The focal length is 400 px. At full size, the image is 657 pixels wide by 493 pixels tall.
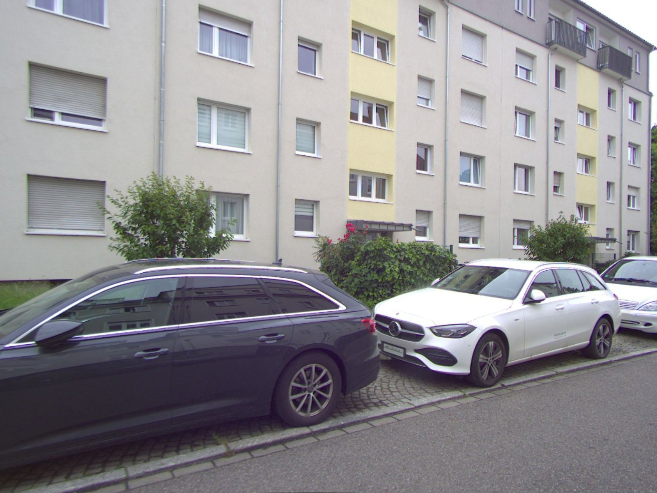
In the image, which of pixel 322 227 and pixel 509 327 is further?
pixel 322 227

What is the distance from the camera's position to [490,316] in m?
5.05

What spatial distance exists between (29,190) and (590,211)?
2760 cm

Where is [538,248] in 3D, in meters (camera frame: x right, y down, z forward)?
(8.76, 0.09, 17.20)

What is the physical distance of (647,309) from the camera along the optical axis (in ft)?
26.8

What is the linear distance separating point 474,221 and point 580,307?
45.1 feet

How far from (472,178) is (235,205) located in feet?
39.4

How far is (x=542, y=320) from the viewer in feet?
18.6

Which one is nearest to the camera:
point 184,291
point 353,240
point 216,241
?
point 184,291

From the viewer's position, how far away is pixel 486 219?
1957cm

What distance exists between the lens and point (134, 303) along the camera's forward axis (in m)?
4.42

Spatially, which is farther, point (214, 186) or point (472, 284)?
point (214, 186)

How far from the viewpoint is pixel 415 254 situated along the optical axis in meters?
10.1

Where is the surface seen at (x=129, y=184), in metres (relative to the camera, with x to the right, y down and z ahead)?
(-4.54, -1.36, 9.07)

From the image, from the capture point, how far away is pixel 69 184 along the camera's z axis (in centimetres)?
1059

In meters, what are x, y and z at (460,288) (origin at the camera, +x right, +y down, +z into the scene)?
(1.90, 0.58, 5.87)

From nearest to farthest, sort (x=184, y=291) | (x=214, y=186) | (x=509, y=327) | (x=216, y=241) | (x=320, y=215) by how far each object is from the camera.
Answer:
(x=184, y=291) → (x=509, y=327) → (x=216, y=241) → (x=214, y=186) → (x=320, y=215)

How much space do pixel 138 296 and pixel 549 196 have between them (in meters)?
23.1

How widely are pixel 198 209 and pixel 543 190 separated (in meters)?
19.5

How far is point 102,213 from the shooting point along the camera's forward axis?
10815mm

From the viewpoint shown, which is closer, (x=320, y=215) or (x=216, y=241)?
(x=216, y=241)

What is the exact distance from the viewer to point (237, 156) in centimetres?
1291

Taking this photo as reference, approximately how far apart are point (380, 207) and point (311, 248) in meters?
3.47
